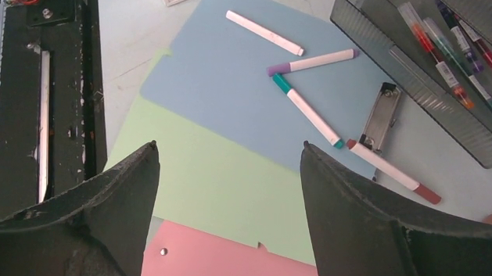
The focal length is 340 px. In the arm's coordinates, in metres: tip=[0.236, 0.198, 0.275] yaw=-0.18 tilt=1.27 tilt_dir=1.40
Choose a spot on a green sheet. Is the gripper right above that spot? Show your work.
Green sheet: at (228, 195)
Where the gripper would land: (241, 209)
Gap right in the picture ~ -0.015 m
Gap up in the picture ~ 0.017 m
Picture right, in the arm's axes = (cos(yaw), sin(yaw)) = (cos(-0.18), sin(-0.18)) = (0.984, -0.179)
Picture up, in the arm's axes = (-sin(yaw), cos(yaw)) = (0.179, 0.984)
Move = gap right * picture right + gap up * picture up = -0.015 * (0.984, -0.179) + 0.017 * (0.179, 0.984) = (-0.012, 0.019) m
New position = tip + move = (0.236, 0.198) + (-0.012, 0.019) = (0.224, 0.217) m
Distance to move = sqrt((-0.012)**2 + 0.019**2) = 0.022 m
Lined up (within 0.02 m)? 0.022 >= 0.02, so no
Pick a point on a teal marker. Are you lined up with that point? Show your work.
Teal marker: at (299, 102)
Where the gripper would land: (241, 209)
Gap right in the picture ~ 0.075 m
Gap up in the picture ~ 0.126 m
Picture right, in the arm's axes = (cos(yaw), sin(yaw)) = (cos(-0.18), sin(-0.18)) = (0.984, -0.179)
Picture up, in the arm's axes = (-sin(yaw), cos(yaw)) = (0.179, 0.984)
Move = gap right * picture right + gap up * picture up = 0.075 * (0.984, -0.179) + 0.126 * (0.179, 0.984) = (0.096, 0.111) m
New position = tip + move = (0.236, 0.198) + (0.096, 0.111) = (0.332, 0.309) m
Distance to move = sqrt(0.096**2 + 0.111**2) = 0.147 m
Lined up (within 0.02 m)? 0.147 >= 0.02, so no
